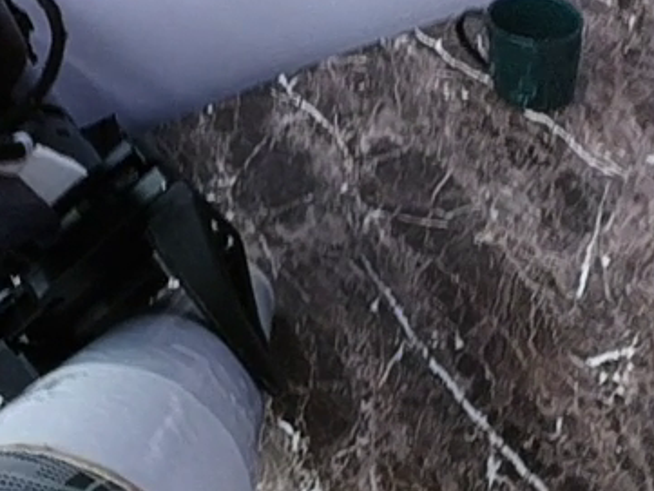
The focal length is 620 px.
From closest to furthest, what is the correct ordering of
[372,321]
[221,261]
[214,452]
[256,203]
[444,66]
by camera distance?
[214,452] < [221,261] < [372,321] < [256,203] < [444,66]

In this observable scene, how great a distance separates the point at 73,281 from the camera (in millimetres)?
207

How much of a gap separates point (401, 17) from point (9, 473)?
716mm

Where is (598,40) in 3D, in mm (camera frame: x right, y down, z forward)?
(299, -224, 614)

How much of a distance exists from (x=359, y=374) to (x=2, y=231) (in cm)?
33.6

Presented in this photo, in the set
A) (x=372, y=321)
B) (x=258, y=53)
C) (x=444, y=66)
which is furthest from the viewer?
(x=258, y=53)

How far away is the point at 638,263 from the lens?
1.489 ft

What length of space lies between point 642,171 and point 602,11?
24.8cm

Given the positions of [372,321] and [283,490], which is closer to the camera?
[283,490]

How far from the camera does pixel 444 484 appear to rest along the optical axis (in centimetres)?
38.4

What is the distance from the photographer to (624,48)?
60.2 centimetres

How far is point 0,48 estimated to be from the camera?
0.668ft

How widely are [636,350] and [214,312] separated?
1.120 feet

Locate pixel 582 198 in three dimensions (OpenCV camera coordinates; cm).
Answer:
(21.7, -4.3, 49.9)

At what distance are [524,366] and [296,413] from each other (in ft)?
0.549

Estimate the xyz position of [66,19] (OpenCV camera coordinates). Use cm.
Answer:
(-25.7, -23.9, 57.0)

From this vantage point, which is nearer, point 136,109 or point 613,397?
point 613,397

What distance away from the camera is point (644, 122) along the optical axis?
0.537 metres

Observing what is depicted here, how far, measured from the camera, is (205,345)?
191mm

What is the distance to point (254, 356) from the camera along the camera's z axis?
0.210 metres

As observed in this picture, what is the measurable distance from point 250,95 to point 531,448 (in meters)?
0.454

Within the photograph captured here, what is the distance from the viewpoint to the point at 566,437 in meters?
0.388

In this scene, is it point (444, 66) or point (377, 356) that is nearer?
point (377, 356)
